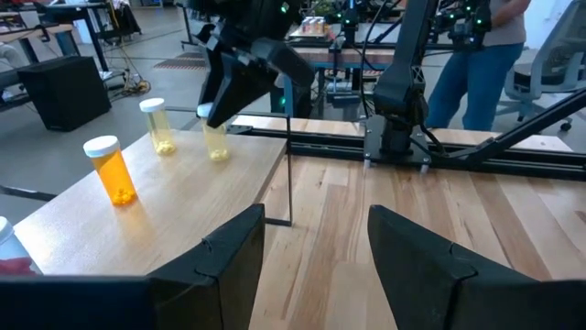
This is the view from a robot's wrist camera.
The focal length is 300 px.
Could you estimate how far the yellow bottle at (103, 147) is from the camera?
Roughly 24.8 cm from the viewpoint.

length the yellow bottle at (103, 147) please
6.5 cm.

